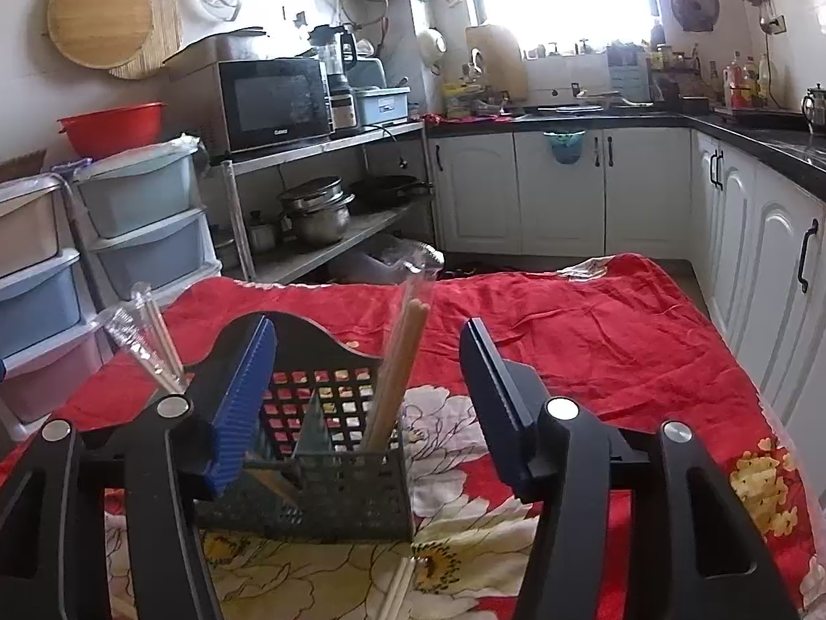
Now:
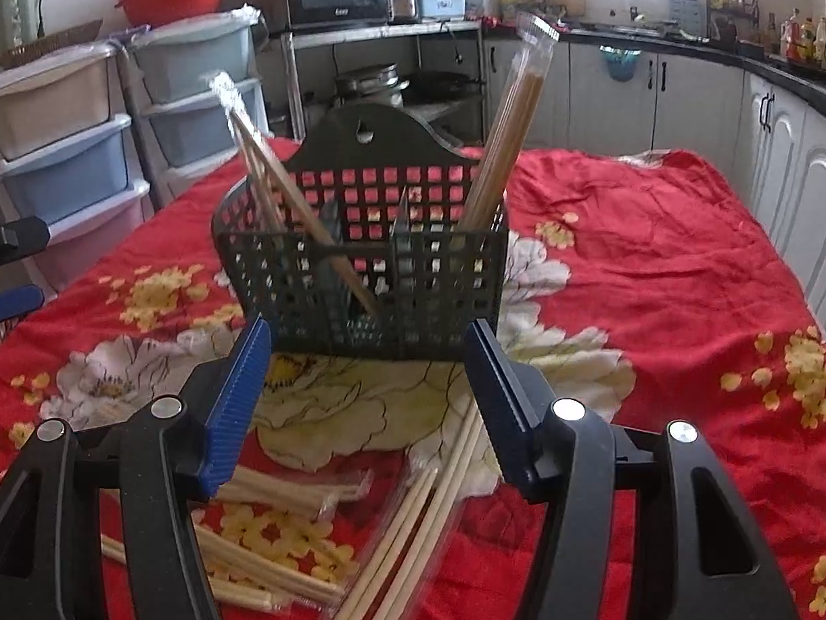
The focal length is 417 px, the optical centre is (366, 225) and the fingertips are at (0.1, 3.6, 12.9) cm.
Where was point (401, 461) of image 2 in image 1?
out of view
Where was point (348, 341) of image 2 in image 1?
[277, 525]
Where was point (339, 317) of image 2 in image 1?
[265, 507]
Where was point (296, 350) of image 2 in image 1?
[232, 528]
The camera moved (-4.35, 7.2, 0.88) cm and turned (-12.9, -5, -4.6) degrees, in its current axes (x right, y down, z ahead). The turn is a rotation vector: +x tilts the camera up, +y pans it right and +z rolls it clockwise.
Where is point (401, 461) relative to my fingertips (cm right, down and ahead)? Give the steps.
In image 1: out of view, so can't triangulate
Depth by eye ~ 20.1 cm
Right of the camera ~ 1.9 cm
Down from the camera ~ 13.0 cm
From the fingertips = (right, down, depth) - fingertips = (1.9, 13.0, 20.1) - (0.1, 3.6, 12.9) = (1.8, 9.4, 7.2) cm
Would the fingertips close on that exact spot? no
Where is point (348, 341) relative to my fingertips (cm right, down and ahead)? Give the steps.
In image 1: (277, 525)
Lens distortion: too large to triangulate
Depth by eye ~ 26.9 cm
Right of the camera ~ -1.3 cm
Down from the camera ~ 7.7 cm
From the fingertips = (right, down, depth) - fingertips = (-1.3, 7.7, 26.9) - (0.1, 3.6, 12.9) = (-1.4, 4.1, 14.0) cm
Would the fingertips close on that exact spot? no
